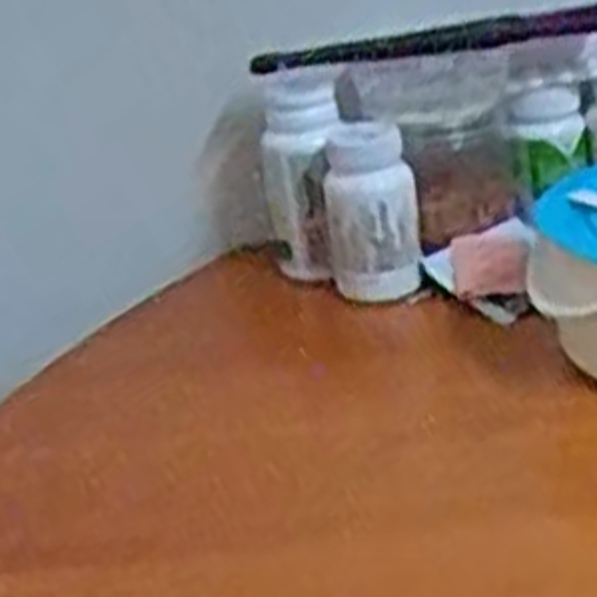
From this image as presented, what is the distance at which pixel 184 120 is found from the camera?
84.1cm

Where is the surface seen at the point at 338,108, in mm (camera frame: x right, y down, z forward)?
(24, -110, 813)

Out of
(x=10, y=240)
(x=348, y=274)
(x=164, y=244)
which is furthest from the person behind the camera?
(x=164, y=244)

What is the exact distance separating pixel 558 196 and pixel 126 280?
1.248 feet

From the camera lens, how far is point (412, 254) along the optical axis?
2.568 feet

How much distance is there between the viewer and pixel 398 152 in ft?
2.559

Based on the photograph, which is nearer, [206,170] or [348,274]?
[348,274]

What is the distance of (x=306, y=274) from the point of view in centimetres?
82.9

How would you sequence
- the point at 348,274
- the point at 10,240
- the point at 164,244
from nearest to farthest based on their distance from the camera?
the point at 348,274, the point at 10,240, the point at 164,244

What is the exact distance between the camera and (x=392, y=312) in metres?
0.782

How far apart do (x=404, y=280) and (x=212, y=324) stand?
0.368ft

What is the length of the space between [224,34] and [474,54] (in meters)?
0.146

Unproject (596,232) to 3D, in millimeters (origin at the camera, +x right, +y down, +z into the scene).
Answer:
(138, -31, 635)

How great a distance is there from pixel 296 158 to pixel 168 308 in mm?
115

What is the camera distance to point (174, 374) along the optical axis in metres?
0.757

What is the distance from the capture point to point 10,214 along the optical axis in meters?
0.829

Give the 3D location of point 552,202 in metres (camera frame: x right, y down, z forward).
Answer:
(0.126, -0.048, 0.681)

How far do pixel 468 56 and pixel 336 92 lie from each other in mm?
81

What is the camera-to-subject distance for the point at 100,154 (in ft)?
2.698

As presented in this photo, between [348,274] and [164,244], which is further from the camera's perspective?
[164,244]

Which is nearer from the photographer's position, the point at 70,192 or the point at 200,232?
the point at 70,192

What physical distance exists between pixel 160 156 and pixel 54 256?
4.02 inches

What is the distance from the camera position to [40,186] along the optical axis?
2.667ft
